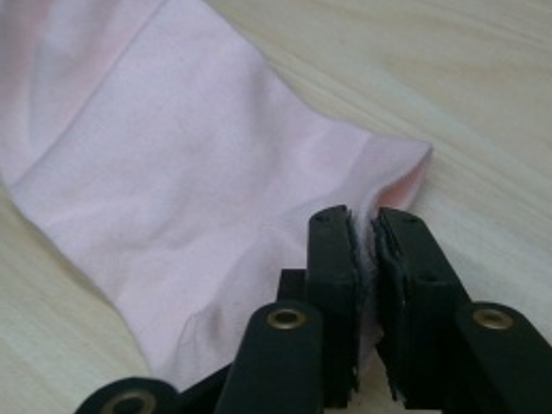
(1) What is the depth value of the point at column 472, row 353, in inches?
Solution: 2.3 in
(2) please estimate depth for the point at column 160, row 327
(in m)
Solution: 0.104 m
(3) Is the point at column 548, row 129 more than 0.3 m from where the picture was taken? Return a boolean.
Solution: false
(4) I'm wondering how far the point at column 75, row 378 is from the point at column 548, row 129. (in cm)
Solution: 15.2 cm
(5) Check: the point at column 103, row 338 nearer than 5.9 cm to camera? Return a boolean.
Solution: false
